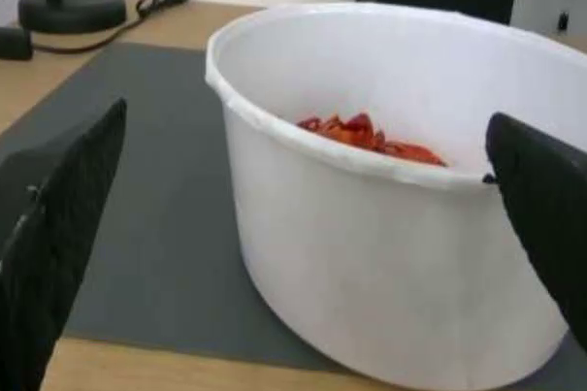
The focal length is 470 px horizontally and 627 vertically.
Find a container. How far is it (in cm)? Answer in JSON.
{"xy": [390, 260], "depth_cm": 18.9}
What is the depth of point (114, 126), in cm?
12.3
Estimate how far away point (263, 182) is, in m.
0.21
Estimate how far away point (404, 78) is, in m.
0.36
